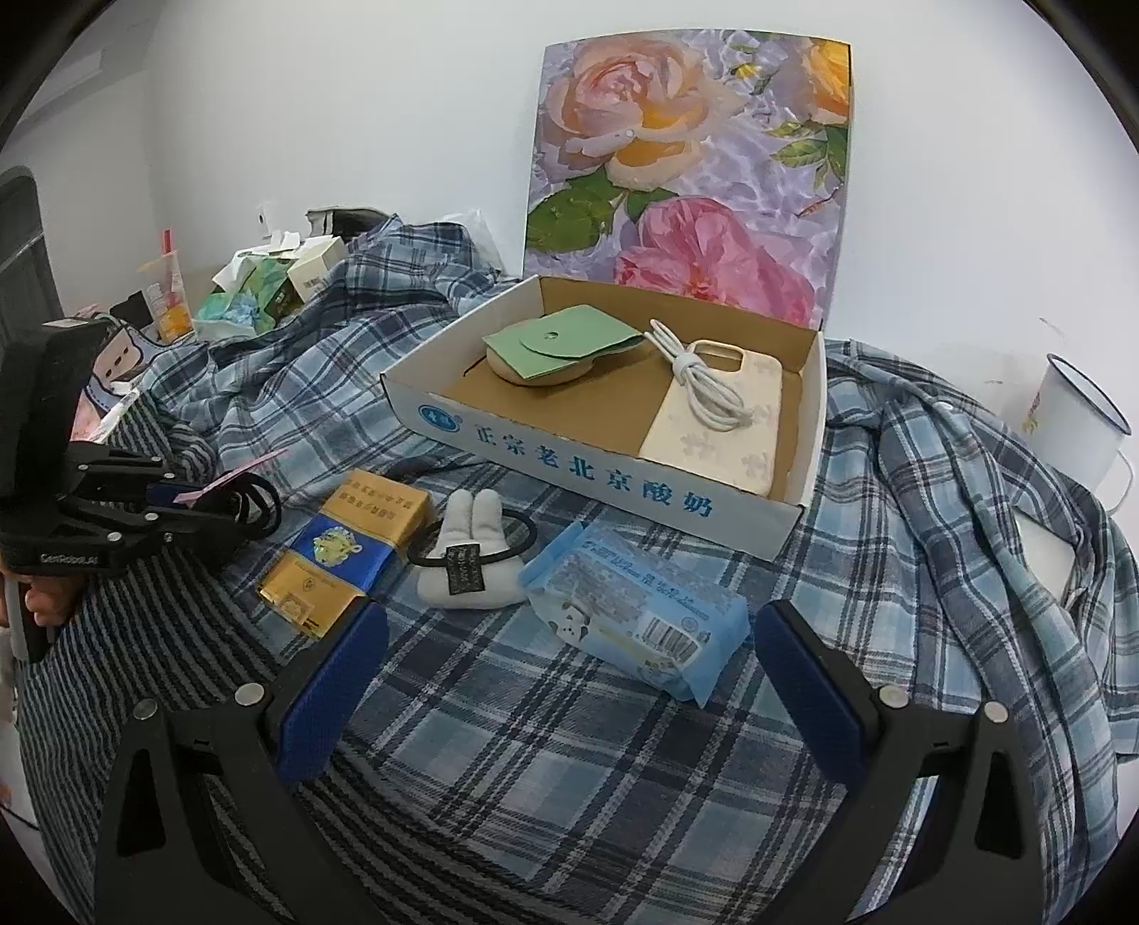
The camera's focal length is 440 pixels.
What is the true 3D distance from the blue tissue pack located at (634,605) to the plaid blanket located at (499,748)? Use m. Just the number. 0.070
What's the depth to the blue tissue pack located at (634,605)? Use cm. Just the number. 14.4
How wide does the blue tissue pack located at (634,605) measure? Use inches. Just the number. 1.7
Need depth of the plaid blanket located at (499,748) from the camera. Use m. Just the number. 0.131
